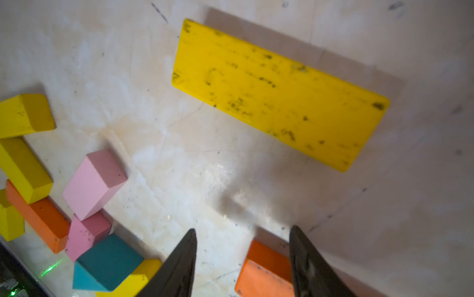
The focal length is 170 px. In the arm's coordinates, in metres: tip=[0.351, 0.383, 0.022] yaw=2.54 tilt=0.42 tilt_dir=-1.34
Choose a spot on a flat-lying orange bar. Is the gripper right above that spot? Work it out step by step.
Flat-lying orange bar: at (264, 270)
Where the gripper would land: (244, 227)
Offset right in the picture ~ 0.015 m
Offset up in the picture ~ -0.013 m
Picture right, in the arm's axes = (cos(yaw), sin(yaw)) = (cos(2.54), sin(2.54)) = (-0.824, 0.566)
Picture up, in the arm's axes = (-sin(yaw), cos(yaw)) = (-0.566, -0.824)
Move = offset right * picture right + offset up * picture up = 0.015 * (-0.824, 0.566) + (-0.013) * (-0.566, -0.824) = (-0.005, 0.019) m
New position = tip + move = (0.351, 0.383) + (-0.005, 0.019) = (0.346, 0.402) m
Distance to move = sqrt((-0.005)**2 + 0.019**2) = 0.01965 m
Lined up (within 0.02 m)? 0.01965 < 0.02, so yes
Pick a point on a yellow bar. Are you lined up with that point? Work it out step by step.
Yellow bar: at (279, 94)
Where the gripper would land: (244, 227)
Offset right in the picture ~ 0.020 m
Offset up in the picture ~ 0.074 m
Picture right, in the arm's axes = (cos(yaw), sin(yaw)) = (cos(2.54), sin(2.54)) = (-0.824, 0.566)
Picture up, in the arm's axes = (-sin(yaw), cos(yaw)) = (-0.566, -0.824)
Move = offset right * picture right + offset up * picture up = 0.020 * (-0.824, 0.566) + 0.074 * (-0.566, -0.824) = (-0.058, -0.050) m
New position = tip + move = (0.351, 0.383) + (-0.058, -0.050) = (0.293, 0.333) m
Distance to move = sqrt((-0.058)**2 + (-0.050)**2) = 0.077 m
Lined up (within 0.02 m)? 0.077 >= 0.02, so no
